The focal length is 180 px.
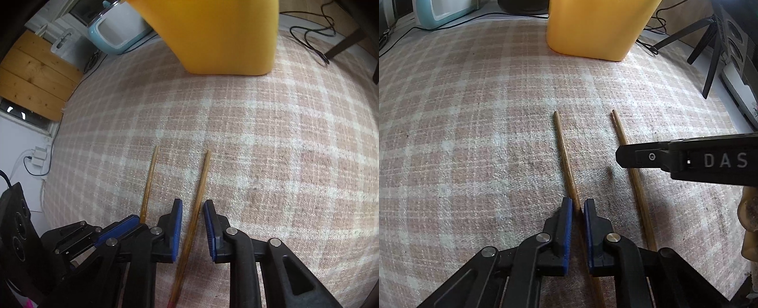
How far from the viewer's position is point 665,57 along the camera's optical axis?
292 millimetres

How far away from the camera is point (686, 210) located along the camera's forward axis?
14.4cm

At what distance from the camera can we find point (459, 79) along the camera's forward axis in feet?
0.528

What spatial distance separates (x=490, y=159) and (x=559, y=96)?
0.092 m

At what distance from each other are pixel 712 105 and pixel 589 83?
27.6 cm

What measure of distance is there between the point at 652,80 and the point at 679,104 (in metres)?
0.055

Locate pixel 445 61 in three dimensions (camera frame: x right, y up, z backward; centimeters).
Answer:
(-16.8, 12.6, -17.1)

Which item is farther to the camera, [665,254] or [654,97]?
[654,97]

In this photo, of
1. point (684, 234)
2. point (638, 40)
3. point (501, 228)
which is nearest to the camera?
point (501, 228)

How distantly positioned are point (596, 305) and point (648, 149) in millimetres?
125

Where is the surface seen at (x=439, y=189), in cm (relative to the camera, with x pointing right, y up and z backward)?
(-10.3, -2.7, -11.0)

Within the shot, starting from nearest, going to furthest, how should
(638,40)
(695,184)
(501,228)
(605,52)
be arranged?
(501,228) < (695,184) < (605,52) < (638,40)

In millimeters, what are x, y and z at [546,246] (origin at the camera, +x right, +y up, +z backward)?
(-10, -42, -72)

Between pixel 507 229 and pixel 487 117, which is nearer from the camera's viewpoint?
pixel 507 229

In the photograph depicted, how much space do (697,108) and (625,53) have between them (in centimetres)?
15.2

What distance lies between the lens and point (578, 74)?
19.6cm

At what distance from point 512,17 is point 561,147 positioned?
0.297 meters

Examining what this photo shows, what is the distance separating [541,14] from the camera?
27.4 centimetres

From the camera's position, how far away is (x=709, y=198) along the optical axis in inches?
6.15

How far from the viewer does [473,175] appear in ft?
0.401

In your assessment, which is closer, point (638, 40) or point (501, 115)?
point (501, 115)

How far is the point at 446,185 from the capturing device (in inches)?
4.46

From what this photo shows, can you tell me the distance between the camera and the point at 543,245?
0.072 meters
